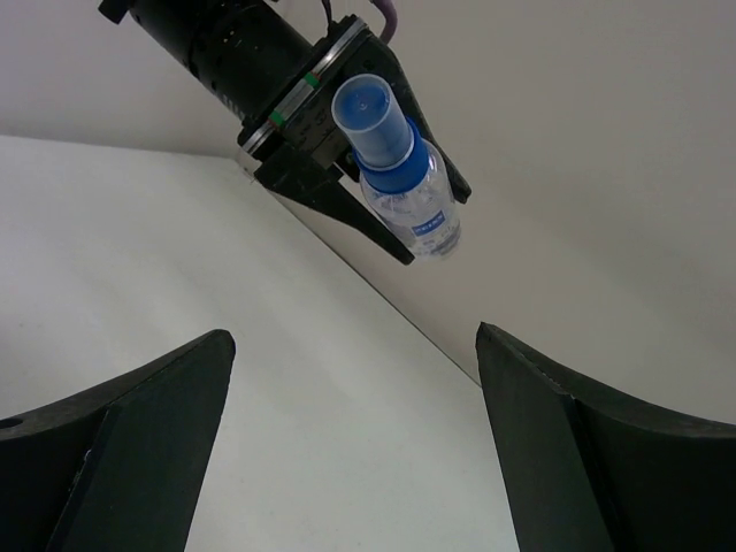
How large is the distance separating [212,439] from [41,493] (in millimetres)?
67

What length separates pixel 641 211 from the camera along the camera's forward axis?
0.54 meters

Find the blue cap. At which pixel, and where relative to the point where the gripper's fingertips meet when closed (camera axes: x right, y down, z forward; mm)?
(405, 173), offset (17, -54, -1)

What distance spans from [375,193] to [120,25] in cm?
64.4

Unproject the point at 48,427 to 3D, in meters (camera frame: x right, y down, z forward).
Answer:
(-0.051, 0.024, 0.072)

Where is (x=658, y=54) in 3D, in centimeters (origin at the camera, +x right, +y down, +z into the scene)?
(32.5, -25.3, 50.6)

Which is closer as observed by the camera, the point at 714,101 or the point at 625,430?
the point at 625,430

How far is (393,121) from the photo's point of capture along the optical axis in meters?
0.13

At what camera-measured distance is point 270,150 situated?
21.7cm

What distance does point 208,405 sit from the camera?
0.416ft

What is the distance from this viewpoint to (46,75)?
22.79 inches

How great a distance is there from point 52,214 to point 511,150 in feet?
1.82

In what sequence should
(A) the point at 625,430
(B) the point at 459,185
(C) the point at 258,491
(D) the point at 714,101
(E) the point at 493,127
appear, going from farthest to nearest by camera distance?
(E) the point at 493,127 > (D) the point at 714,101 > (C) the point at 258,491 > (B) the point at 459,185 > (A) the point at 625,430

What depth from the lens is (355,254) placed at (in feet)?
2.53

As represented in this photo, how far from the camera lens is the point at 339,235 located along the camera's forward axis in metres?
0.79

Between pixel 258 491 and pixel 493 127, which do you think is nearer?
pixel 258 491

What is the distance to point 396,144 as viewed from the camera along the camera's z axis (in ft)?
0.45

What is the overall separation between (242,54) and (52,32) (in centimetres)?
50.5
